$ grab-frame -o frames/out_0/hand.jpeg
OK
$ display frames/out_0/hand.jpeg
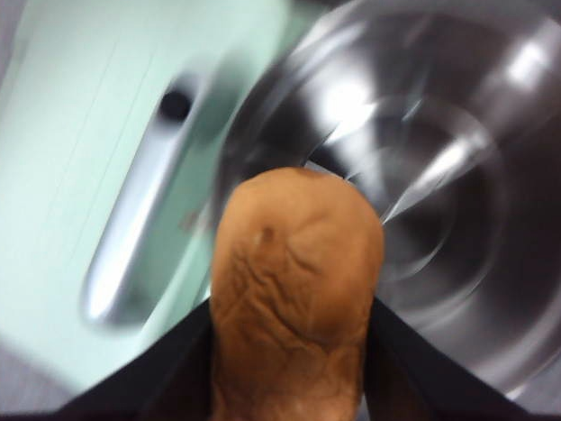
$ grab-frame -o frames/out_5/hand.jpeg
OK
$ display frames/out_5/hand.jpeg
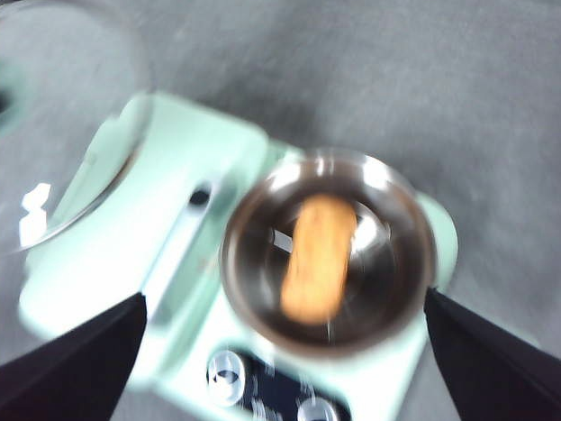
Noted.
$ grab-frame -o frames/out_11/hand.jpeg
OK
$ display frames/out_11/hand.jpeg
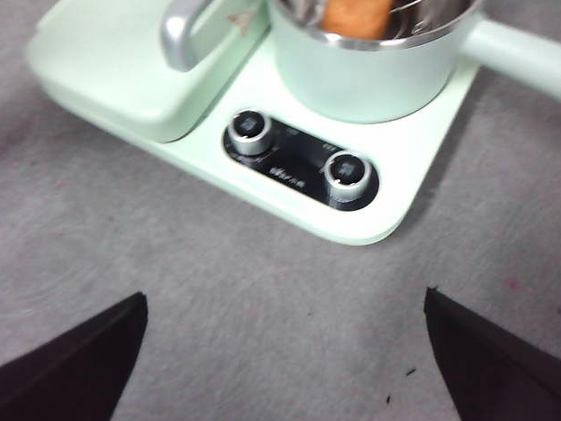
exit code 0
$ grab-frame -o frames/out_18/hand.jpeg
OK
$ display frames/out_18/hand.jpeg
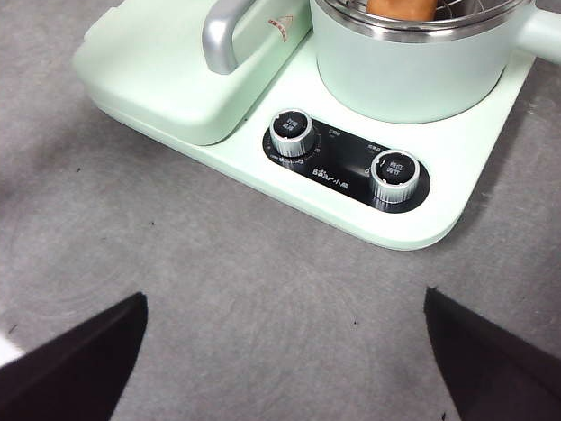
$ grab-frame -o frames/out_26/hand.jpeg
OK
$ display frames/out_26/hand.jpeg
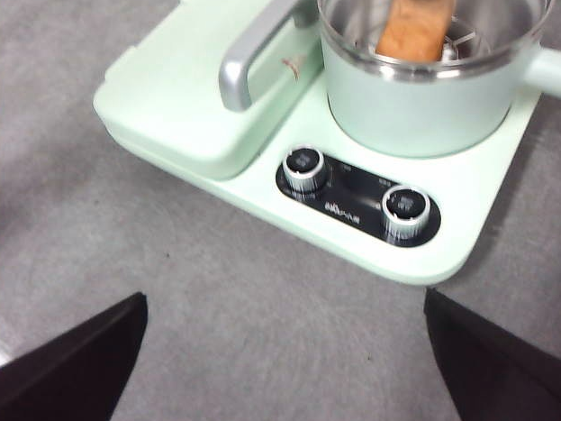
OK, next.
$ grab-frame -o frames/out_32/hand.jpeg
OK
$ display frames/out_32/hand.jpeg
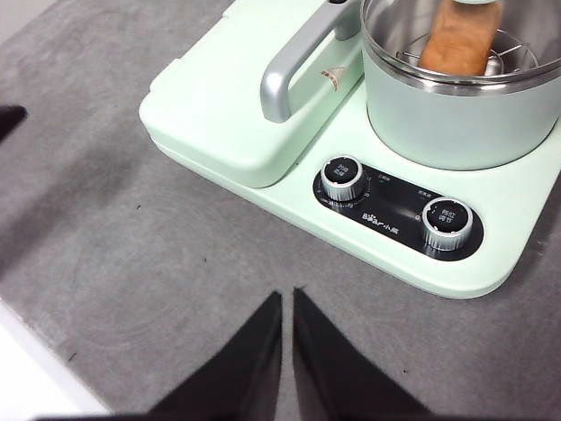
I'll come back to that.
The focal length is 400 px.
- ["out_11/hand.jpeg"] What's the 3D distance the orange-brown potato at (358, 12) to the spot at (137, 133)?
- Approximately 19.6 centimeters
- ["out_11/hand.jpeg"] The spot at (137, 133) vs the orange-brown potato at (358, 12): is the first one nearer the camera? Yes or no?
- No
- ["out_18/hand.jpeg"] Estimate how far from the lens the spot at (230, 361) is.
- Approximately 31.0 centimeters
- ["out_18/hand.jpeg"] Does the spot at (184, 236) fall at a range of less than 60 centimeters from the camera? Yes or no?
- Yes
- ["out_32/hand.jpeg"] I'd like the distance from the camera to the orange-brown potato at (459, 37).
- Approximately 28.3 centimeters
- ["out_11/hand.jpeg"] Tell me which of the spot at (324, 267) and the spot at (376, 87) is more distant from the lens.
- The spot at (324, 267)
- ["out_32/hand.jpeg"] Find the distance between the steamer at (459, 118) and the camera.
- Approximately 27.1 centimeters
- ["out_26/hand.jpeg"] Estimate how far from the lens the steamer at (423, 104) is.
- Approximately 27.2 centimeters
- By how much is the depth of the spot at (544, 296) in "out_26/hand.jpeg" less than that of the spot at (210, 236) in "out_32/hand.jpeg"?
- 9.8 centimeters
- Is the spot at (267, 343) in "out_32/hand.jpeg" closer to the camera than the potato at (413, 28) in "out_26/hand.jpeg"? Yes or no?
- Yes
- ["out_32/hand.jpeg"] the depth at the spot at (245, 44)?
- Approximately 40.6 centimeters
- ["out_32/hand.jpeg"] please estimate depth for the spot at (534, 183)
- Approximately 29.6 centimeters
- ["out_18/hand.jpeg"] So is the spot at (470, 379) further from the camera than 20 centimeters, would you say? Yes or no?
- No
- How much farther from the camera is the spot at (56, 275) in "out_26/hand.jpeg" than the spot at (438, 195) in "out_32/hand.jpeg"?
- 8.9 centimeters
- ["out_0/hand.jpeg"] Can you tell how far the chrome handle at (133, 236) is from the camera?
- Approximately 19.8 centimeters
